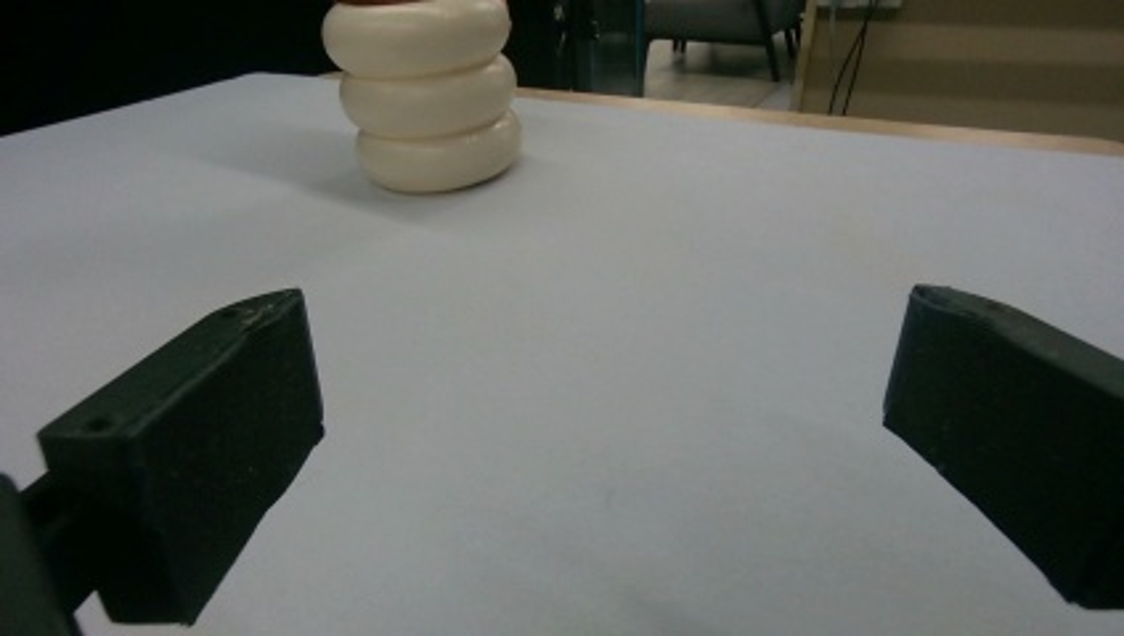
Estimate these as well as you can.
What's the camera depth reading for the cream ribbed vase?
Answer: About 306 mm.
